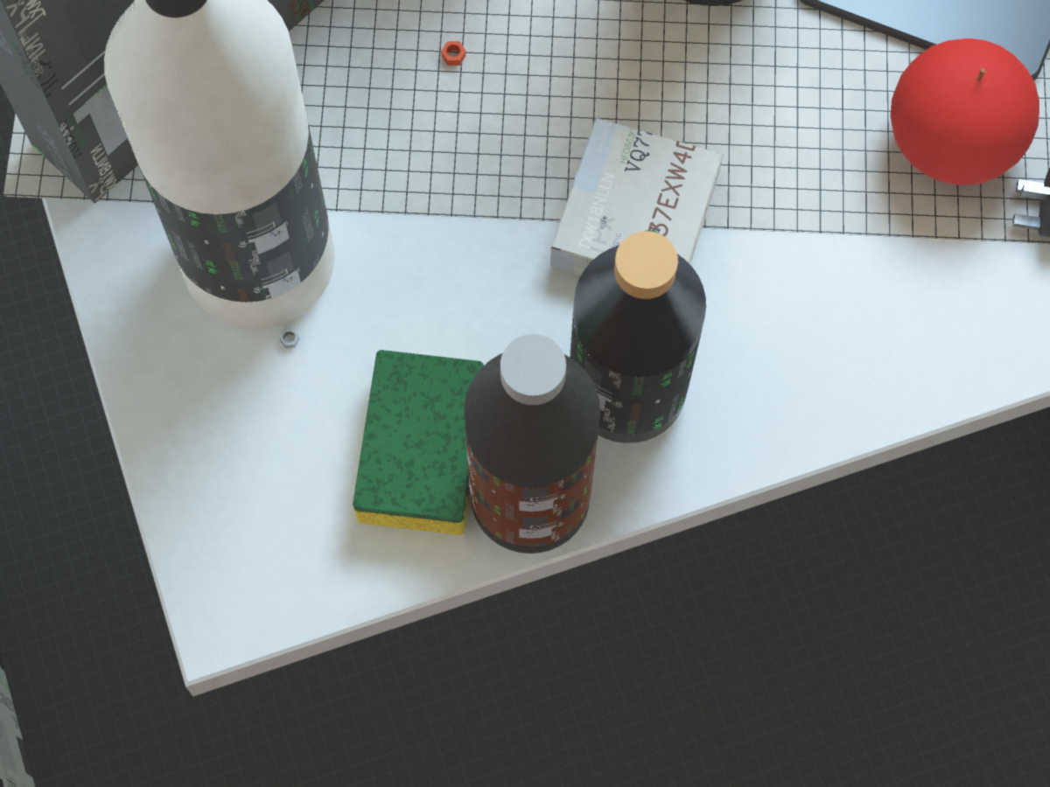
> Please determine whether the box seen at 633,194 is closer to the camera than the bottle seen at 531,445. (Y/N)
N.
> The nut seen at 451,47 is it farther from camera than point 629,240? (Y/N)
Y.
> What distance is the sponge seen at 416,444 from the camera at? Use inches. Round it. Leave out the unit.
43
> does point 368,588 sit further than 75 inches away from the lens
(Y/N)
N.
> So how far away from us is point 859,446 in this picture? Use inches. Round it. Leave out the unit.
44
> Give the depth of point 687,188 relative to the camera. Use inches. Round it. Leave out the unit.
45
